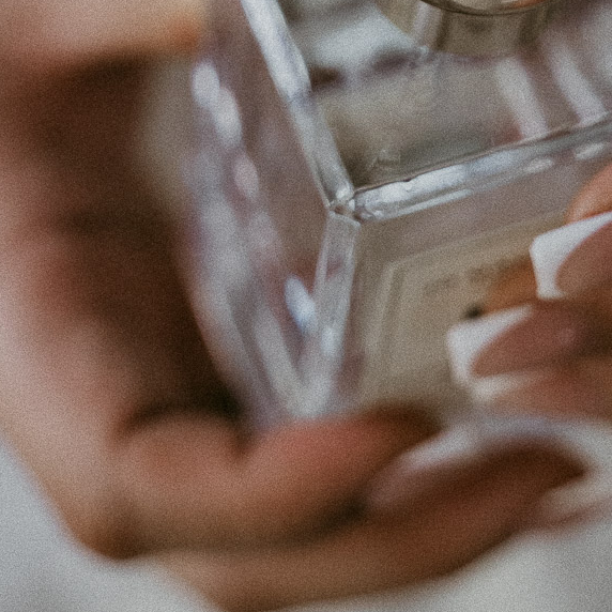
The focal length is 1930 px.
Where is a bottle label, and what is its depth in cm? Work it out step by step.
Pixel: (434, 309)
Endpoints: (362, 400), (557, 213)
Size in the image = √((557 − 362)² + (400 − 213)²) = 270 px
Real size ≈ 3.4 cm
Depth = focal length × real size ÷ size in the image = 1930 × 3.4 ÷ 270 = 24.3 cm
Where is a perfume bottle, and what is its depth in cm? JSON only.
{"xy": [413, 76], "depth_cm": 22.4}
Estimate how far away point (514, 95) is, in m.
0.229
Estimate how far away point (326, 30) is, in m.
0.227
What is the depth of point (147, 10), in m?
0.287
